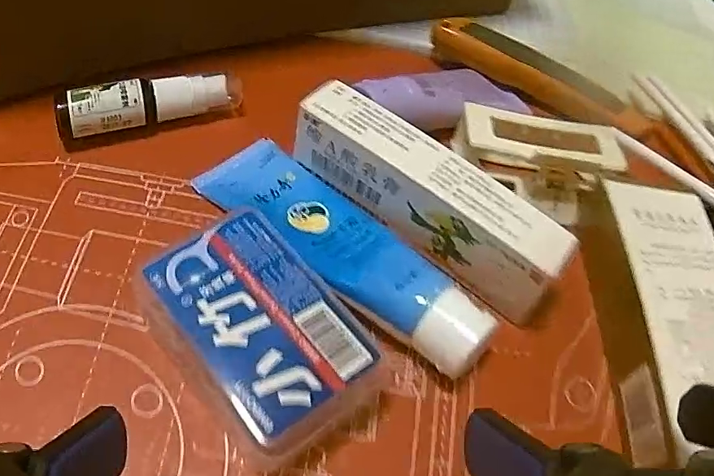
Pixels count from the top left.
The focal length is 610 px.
the blue plastic case at [277, 344] major axis length - 3.2 inches
required jaw opening for the white carton at [449, 208] - 1.7 inches
the small spray bottle at [88, 113] width - 1.0 inches
the blue plastic case at [277, 344] real width - 2.0 inches
